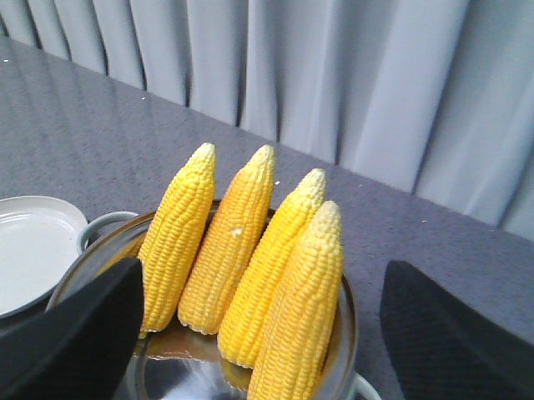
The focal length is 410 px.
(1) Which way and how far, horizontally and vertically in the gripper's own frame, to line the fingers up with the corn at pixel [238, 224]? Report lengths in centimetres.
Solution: 2.3 centimetres left, 9.1 centimetres down.
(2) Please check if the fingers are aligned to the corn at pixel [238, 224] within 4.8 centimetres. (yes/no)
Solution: No.
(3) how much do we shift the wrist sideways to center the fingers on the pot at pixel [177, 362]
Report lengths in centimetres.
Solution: 7.8 centimetres left.
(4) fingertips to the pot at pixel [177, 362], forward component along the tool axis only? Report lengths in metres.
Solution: 0.190 metres.
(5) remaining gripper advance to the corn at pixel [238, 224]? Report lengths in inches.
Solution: 8.9 inches.
